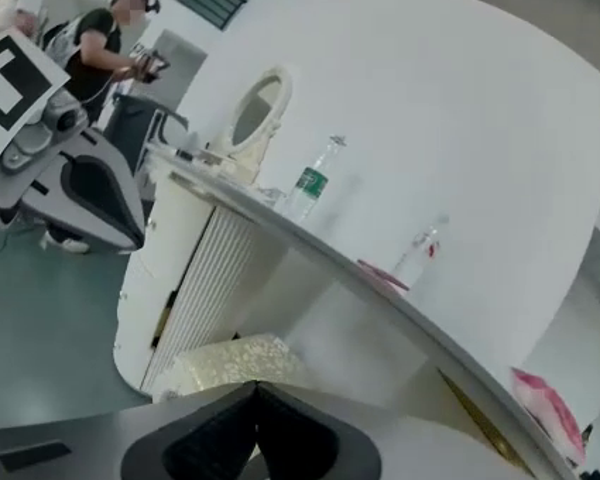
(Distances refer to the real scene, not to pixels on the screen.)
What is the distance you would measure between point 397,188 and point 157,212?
76.1 cm

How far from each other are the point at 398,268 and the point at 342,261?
38.1cm

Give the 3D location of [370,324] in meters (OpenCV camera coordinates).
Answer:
(0.262, 0.292, 0.723)

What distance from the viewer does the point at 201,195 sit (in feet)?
1.329

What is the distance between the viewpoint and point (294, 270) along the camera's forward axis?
940mm

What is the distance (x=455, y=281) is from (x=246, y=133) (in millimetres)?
1385

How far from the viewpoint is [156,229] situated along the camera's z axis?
438 millimetres

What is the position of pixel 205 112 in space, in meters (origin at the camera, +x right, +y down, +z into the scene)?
(-0.824, -1.229, 1.767)

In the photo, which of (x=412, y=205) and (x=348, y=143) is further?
(x=348, y=143)

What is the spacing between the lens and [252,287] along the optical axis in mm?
540

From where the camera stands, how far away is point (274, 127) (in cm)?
119.9

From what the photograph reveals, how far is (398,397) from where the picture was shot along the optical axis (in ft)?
1.959

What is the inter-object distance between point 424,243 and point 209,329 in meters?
0.607

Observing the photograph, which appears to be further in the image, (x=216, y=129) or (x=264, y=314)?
(x=216, y=129)

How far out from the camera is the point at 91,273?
80.7 cm

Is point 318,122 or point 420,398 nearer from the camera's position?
point 420,398

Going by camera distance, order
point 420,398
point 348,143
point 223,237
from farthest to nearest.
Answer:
point 348,143 > point 420,398 > point 223,237

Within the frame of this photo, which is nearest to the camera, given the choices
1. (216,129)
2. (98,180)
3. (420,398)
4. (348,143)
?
(98,180)

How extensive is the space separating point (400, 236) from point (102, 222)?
30.41 inches

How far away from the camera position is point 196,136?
1.737 m

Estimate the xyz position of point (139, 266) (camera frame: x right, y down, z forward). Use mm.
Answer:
(-412, 54, 450)

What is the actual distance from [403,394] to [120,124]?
7.143ft

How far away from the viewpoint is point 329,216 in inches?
34.88
